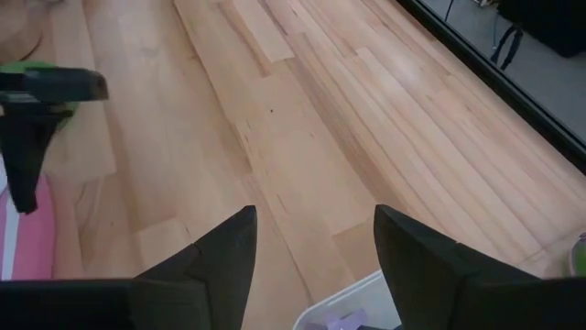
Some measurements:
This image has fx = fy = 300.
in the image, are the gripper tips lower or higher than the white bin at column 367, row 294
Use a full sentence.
In the image, the gripper tips appear higher than the white bin at column 367, row 294.
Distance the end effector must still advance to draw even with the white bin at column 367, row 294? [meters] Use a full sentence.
Counting only the direction the gripper points, the white bin at column 367, row 294 is ahead of the jaw tips by 0.087 meters.
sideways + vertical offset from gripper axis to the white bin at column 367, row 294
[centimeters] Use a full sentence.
In the gripper frame, pointing the fingers straight at the white bin at column 367, row 294 calls for a shift of 4.9 centimeters right and 12.0 centimeters down.
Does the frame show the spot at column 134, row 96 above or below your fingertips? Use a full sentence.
In the frame, the spot at column 134, row 96 is above the fingertips.
